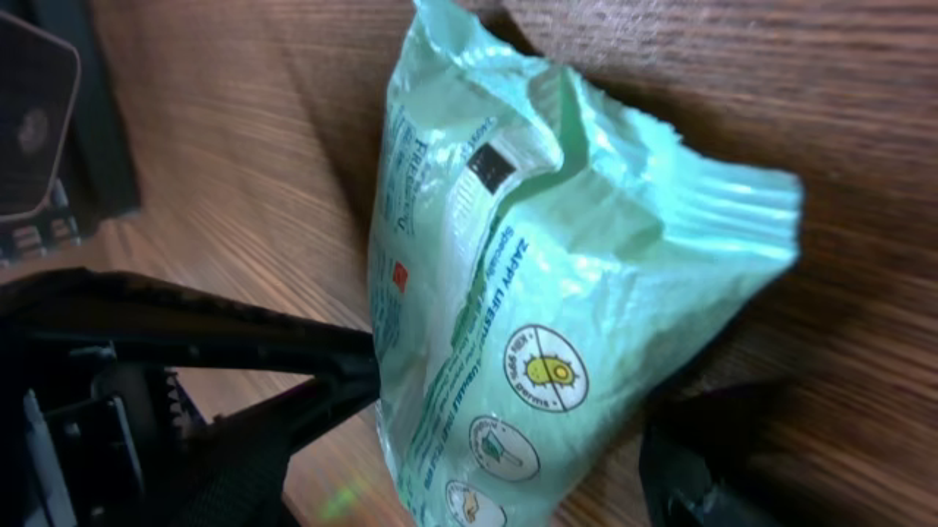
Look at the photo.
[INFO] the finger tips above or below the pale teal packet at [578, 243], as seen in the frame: below
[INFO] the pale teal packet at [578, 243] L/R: right
